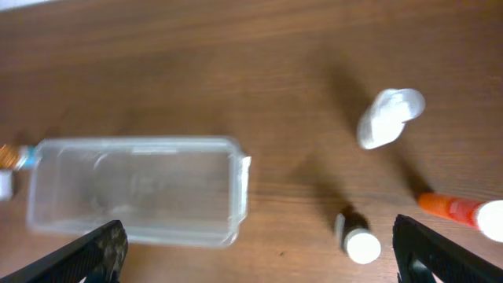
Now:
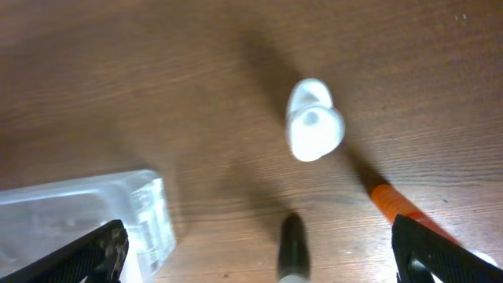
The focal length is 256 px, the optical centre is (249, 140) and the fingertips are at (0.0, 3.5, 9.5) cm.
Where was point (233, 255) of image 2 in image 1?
[292, 235]
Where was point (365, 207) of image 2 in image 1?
[411, 210]
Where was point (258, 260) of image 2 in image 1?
[313, 243]
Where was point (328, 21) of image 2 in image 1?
[396, 67]
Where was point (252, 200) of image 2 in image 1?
[317, 189]
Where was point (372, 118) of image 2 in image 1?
[423, 139]
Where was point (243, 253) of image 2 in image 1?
[301, 235]
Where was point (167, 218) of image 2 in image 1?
[246, 191]
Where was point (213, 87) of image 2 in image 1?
[303, 99]
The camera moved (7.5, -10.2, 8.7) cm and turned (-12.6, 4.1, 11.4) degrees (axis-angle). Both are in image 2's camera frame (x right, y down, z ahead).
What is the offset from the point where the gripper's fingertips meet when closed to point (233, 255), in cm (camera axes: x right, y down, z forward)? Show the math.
Match in image 1: (292, 235)
Lens distortion: small
Without the rotation = (292, 235) rotated by (12.6, -4.1, -11.4) degrees = (283, 167)
Disparity in y = 167 - 255 = -88 px
Pixels from centre = 167 - 140 = 27 px
Depth = (focal length · move down - pixels from centre · move ahead) / disparity = (256 · (-10.2) - 27 · 8.7) / (-88) = (-2611.2 - 234.9) / (-88) = -2846.1 / (-88) = 32.3 cm
Right of the camera = (x - centre x) · depth / focal length = (233 - 249) · 32.3 / 256 = -2.0 cm
Down from the camera = (y - centre y) · depth / focal length = (255 - 140) · 32.3 / 256 = 14.5 cm
From the fingertips = (right, down, depth) - fingertips = (-2.0, 14.5, 32.3) - (0.0, 3.5, 9.5) = (-2.0, 11.0, 22.8) cm
Is that point where the fingertips would close? no
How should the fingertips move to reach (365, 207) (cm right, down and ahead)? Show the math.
Match in image 1: (411, 210)
Lens distortion: small
Without the rotation = (411, 210) rotated by (12.6, -4.1, -11.4) degrees = (388, 122)
Disparity in y = 122 - 207 = -85 px
Pixels from centre = 122 - 140 = -18 px
Depth = (focal length · move down - pixels from centre · move ahead) / disparity = (256 · (-10.2) - (-18) · 8.7) / (-85) = (-2611.2 - (-156.6)) / (-85) = -2454.6 / (-85) = 28.9 cm
Right of the camera = (x - centre x) · depth / focal length = (365 - 249) · 28.9 / 256 = 13.1 cm
Down from the camera = (y - centre y) · depth / focal length = (207 - 140) · 28.9 / 256 = 7.6 cm
From the fingertips = (right, down, depth) - fingertips = (13.1, 7.6, 28.9) - (0.0, 3.5, 9.5) = (13.1, 4.1, 19.4) cm
Is that point where the fingertips would close? no
